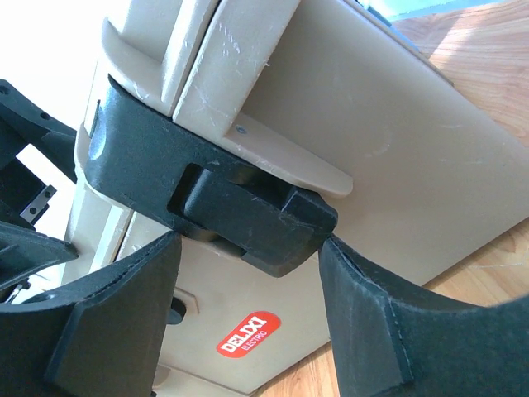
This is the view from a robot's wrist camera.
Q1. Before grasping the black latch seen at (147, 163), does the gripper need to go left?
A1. yes

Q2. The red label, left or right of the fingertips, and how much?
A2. 0.5 centimetres right

